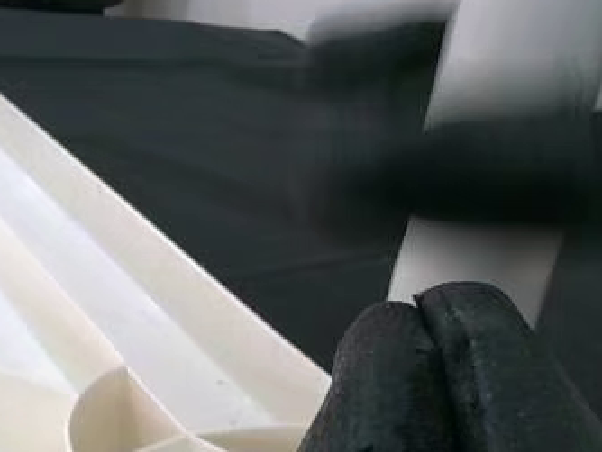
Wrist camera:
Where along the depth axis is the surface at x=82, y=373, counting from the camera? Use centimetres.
About 25.1 cm.
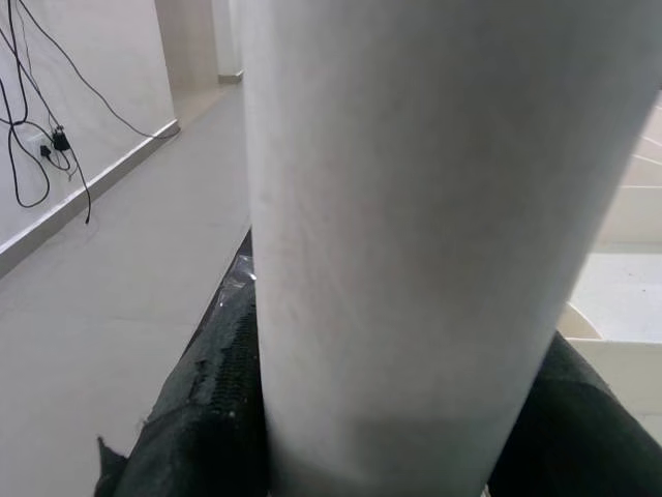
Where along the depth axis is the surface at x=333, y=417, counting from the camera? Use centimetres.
About 5.5 cm.
